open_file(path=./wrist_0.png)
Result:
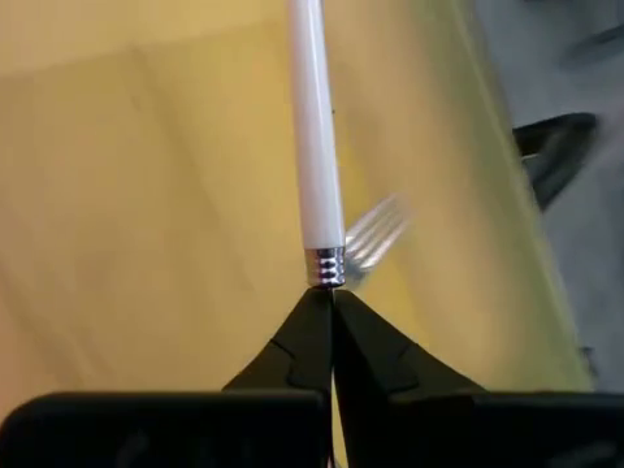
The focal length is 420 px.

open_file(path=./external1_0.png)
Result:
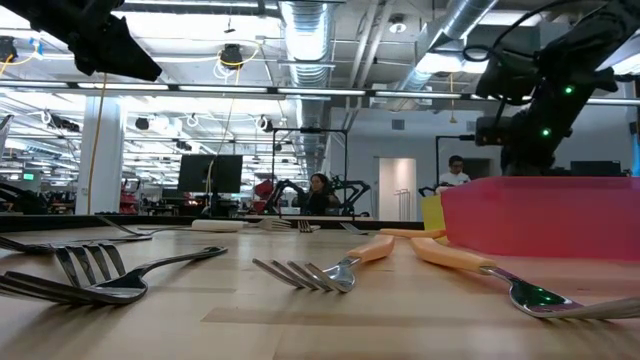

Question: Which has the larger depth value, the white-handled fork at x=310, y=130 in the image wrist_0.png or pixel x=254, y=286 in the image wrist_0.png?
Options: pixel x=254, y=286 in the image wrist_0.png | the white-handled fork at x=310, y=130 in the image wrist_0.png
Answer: pixel x=254, y=286 in the image wrist_0.png

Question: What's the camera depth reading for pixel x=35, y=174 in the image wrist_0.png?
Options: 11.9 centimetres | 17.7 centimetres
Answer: 11.9 centimetres

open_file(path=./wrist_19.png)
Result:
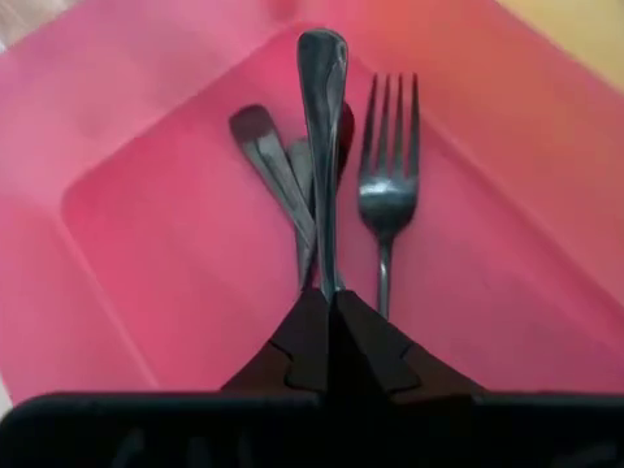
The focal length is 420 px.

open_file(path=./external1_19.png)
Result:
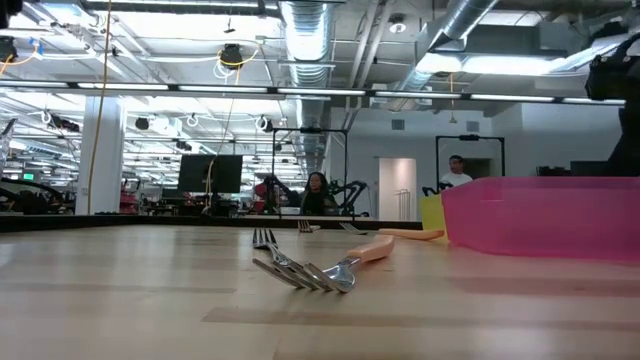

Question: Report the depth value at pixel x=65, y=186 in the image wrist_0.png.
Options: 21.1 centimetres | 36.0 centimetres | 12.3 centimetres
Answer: 12.3 centimetres

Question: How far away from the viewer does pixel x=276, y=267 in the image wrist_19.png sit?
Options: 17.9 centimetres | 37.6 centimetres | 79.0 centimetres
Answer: 17.9 centimetres

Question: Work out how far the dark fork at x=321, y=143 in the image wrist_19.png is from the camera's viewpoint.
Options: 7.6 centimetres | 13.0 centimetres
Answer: 13.0 centimetres

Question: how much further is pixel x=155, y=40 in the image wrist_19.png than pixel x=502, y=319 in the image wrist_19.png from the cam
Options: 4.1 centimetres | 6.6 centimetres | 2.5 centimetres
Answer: 4.1 centimetres

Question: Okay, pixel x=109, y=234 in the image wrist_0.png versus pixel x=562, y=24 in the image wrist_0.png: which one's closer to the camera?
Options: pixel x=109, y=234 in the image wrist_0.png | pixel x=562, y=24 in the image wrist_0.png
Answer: pixel x=109, y=234 in the image wrist_0.png

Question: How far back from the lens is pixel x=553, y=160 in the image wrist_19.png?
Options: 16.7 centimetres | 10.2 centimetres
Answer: 16.7 centimetres

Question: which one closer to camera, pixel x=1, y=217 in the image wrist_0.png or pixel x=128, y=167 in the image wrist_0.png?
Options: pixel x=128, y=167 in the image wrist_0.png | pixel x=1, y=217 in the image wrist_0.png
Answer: pixel x=1, y=217 in the image wrist_0.png

